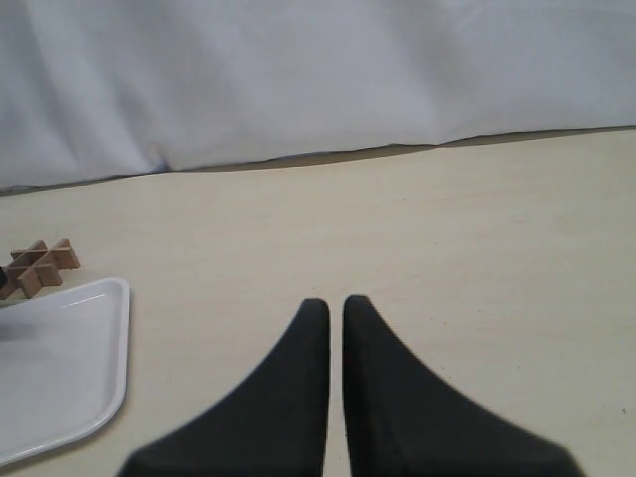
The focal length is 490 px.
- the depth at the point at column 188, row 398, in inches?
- approx. 13.5 in
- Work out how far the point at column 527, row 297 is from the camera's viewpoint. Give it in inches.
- approx. 15.5 in
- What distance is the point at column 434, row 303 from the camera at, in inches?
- approx. 15.7 in
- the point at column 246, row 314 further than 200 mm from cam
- yep
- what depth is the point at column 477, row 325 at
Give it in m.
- approx. 0.372 m
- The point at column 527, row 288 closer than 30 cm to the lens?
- nope
